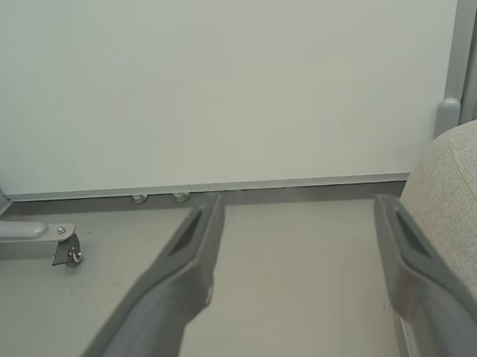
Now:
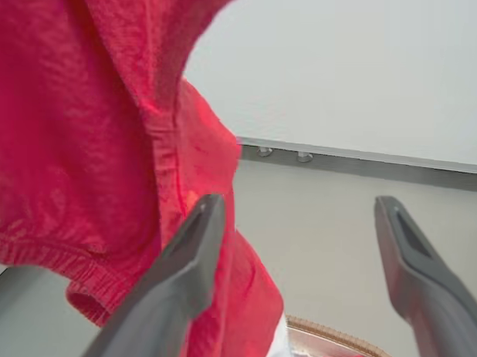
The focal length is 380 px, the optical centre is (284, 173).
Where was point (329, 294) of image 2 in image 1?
[216, 337]
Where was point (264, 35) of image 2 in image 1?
[106, 85]
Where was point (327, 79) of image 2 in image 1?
[182, 118]
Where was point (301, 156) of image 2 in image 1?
[178, 196]
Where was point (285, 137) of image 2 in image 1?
[156, 181]
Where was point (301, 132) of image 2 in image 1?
[170, 173]
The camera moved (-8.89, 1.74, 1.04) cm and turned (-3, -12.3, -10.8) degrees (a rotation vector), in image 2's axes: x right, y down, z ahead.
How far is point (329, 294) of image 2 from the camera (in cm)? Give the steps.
In image 1: (216, 337)
Lens distortion: small
Corrected for the turn = (216, 337) rotated by (3, 12.3, 10.8) degrees = (272, 303)
Shift in x = 272 - 329 = -57 px
Pixels from centre = 272 - 284 = -12 px
Depth = (focal length · move right - pixels from centre · move ahead) / shift = (380 · (-8.89) - (-12) · 1.04) / (-57) = (-3378.2 - (-12.48)) / (-57) = -3365.72 / (-57) = 59.0 cm
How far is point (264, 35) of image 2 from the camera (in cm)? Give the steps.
In image 1: (106, 85)
Lens distortion: small
Corrected for the turn = (106, 85) rotated by (3, 12.3, 10.8) degrees = (215, 48)
Shift in x = 215 - 264 = -49 px
Pixels from centre = 215 - 284 = -69 px
Depth = (focal length · move right - pixels from centre · move ahead) / shift = (380 · (-8.89) - (-69) · 1.04) / (-49) = (-3378.2 - (-71.76)) / (-49) = -3306.44 / (-49) = 67.5 cm
